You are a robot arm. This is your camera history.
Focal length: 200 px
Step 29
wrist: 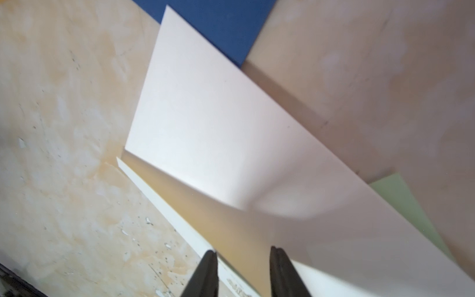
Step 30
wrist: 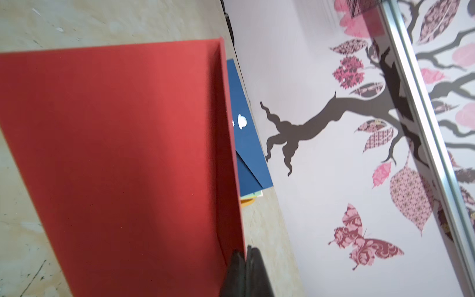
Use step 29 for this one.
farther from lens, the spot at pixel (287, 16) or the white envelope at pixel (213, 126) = The white envelope at pixel (213, 126).
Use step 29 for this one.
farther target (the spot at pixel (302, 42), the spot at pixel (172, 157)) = The spot at pixel (172, 157).
